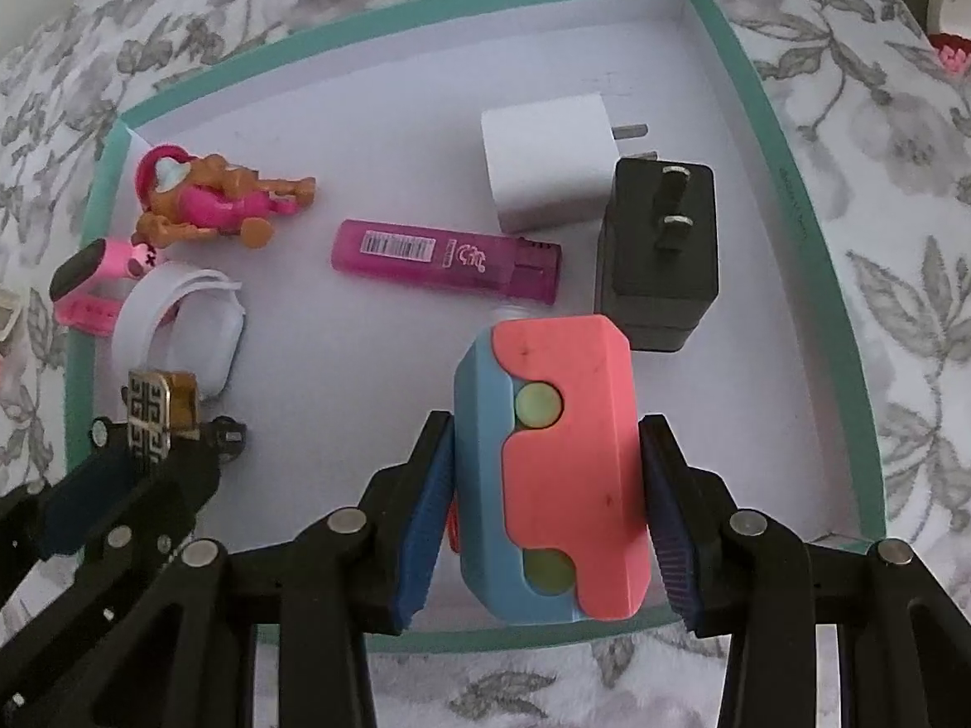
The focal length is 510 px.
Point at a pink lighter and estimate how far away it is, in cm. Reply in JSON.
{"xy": [446, 260], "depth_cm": 16.2}
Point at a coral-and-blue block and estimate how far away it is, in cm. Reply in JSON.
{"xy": [558, 466], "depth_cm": 10.2}
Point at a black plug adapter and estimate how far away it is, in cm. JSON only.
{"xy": [657, 256], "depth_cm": 11.8}
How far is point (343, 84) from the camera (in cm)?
20.3
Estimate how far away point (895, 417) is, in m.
0.149
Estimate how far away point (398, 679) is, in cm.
13.3
